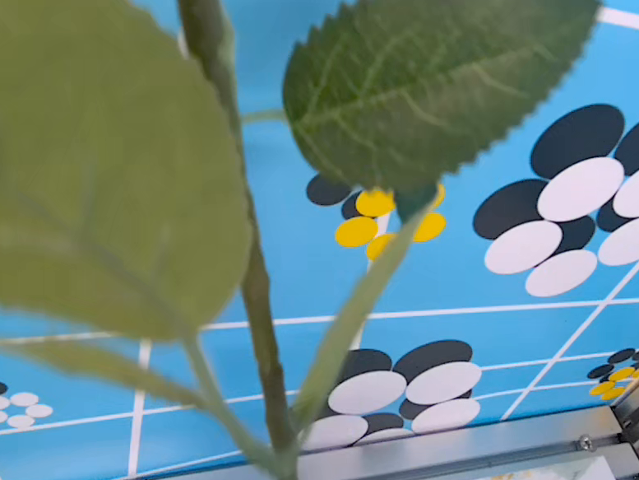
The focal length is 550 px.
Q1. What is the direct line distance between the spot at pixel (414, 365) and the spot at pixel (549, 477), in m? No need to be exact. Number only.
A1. 0.15

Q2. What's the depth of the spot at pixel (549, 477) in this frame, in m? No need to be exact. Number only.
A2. 0.44

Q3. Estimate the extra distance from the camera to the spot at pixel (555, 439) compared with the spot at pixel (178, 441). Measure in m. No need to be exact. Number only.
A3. 0.10

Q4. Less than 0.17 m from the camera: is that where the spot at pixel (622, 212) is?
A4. nope

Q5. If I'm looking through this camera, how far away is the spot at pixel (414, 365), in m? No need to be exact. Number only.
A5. 0.38

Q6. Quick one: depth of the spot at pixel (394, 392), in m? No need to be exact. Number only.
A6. 0.41

